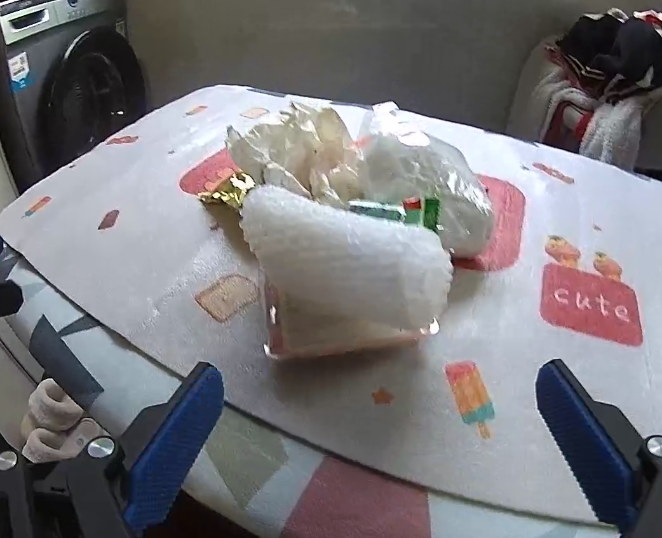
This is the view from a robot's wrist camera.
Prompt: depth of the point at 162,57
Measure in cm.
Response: 108.0 centimetres.

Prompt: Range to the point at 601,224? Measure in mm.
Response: 344 millimetres.

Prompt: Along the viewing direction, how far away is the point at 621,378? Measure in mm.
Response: 207 millimetres.

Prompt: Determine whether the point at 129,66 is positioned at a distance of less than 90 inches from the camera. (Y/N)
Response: Y.

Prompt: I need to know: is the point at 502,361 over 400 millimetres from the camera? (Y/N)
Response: N.

